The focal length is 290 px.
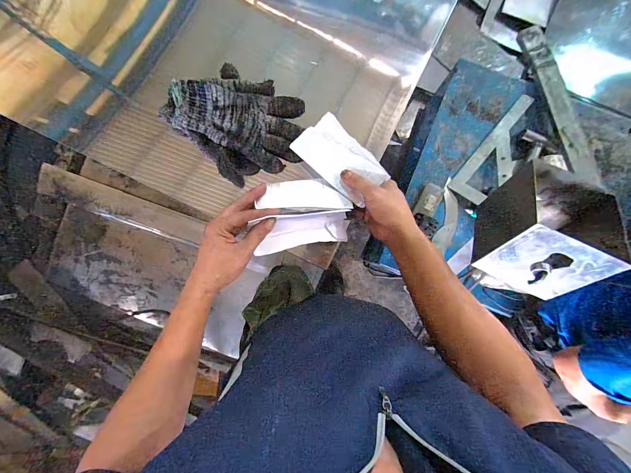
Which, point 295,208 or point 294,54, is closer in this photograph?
point 295,208

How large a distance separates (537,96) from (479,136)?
21.7 cm

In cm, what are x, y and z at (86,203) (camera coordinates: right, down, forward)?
(-107.3, -15.3, 137.6)

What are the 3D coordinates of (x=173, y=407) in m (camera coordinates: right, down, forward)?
(-0.166, 0.200, 0.344)

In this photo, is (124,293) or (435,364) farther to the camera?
(124,293)

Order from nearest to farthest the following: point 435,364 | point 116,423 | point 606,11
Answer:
point 116,423
point 435,364
point 606,11

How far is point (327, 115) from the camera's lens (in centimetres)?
47.7

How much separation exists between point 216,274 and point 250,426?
0.645ft

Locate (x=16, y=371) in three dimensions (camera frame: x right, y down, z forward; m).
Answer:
(-1.401, 0.635, 1.376)

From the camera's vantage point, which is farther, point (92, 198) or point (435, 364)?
point (92, 198)

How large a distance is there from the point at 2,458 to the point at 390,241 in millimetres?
1836

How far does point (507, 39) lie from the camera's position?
1.370 m

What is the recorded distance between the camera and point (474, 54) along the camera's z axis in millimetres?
1382

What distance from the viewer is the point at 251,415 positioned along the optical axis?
0.379 metres

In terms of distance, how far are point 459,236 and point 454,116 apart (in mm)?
391

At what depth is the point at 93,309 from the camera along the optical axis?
4.787ft

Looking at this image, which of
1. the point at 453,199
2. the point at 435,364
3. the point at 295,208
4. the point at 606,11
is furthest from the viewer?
the point at 606,11

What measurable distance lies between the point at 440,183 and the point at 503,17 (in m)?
1.077

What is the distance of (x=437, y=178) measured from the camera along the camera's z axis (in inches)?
37.65

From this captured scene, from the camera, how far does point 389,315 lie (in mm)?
475

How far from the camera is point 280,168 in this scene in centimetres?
51.1

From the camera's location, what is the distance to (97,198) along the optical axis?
137.7 centimetres

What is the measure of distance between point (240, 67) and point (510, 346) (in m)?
2.106
